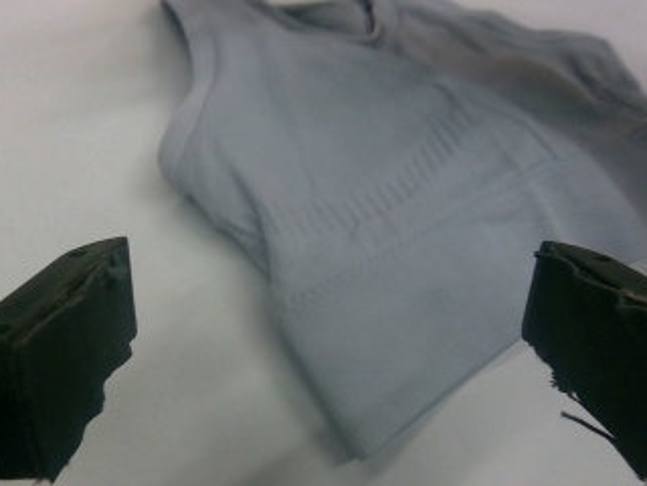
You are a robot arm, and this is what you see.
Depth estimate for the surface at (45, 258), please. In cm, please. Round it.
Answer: 18 cm.
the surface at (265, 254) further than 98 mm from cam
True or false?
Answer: true
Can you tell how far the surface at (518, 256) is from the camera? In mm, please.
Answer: Around 196 mm.
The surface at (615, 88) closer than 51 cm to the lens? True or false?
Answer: true
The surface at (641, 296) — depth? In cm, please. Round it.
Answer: 7 cm.
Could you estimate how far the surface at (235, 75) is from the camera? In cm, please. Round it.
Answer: Depth: 21 cm.
